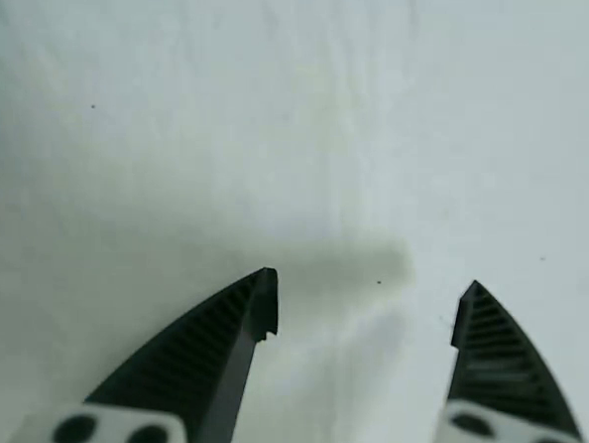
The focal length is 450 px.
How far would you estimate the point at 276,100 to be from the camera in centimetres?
13.0

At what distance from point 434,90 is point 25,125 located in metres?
0.118

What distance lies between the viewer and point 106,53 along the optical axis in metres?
0.121

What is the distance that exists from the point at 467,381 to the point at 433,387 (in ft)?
0.209

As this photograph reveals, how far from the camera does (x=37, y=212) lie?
12.0 centimetres

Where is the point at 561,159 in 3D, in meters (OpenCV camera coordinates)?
(0.088, -0.020, 0.151)

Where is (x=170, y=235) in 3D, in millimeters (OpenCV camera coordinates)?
(-35, 4, 127)

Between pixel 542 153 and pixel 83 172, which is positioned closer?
pixel 83 172

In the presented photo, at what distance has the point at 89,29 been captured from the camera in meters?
0.119

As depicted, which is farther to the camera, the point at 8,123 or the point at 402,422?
the point at 402,422

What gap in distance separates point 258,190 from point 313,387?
6.2 cm

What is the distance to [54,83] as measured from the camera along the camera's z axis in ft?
0.389

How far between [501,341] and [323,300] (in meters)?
0.052

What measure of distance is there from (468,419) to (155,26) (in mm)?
119

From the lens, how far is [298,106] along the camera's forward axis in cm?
13.2

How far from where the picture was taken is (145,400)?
82 mm

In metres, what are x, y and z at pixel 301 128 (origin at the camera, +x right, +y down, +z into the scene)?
(0.002, -0.027, 0.132)

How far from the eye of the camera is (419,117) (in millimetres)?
139

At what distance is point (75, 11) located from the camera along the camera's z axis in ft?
0.389
